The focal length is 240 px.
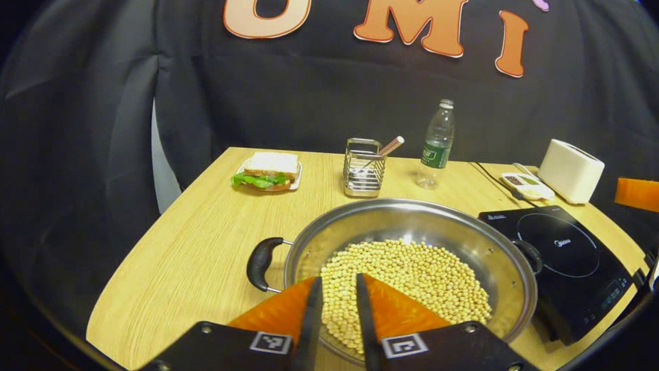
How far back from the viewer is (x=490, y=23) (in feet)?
1.63

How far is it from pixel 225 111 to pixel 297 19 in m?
0.41

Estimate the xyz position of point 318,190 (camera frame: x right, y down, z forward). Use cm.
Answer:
(-2.4, 1.3, 50.6)

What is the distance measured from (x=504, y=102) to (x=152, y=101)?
1201 mm

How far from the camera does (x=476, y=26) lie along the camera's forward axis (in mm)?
516

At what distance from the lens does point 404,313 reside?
3.82 inches

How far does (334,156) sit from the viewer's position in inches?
27.34

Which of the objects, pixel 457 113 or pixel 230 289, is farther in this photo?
pixel 457 113

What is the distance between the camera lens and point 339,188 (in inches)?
20.58

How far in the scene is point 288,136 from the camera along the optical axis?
0.77 meters

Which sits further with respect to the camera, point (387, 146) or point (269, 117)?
point (269, 117)

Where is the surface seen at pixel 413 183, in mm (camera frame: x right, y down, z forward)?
(206, -3, 565)

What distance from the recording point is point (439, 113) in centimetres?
47.5

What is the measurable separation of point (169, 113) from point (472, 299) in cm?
90.3

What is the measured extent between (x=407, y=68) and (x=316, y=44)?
0.30m

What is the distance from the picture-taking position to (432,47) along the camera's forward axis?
22.92 inches

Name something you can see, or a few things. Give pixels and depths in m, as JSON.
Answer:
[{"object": "pot", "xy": [413, 225], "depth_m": 0.337}]

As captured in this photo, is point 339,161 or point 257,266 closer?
point 257,266
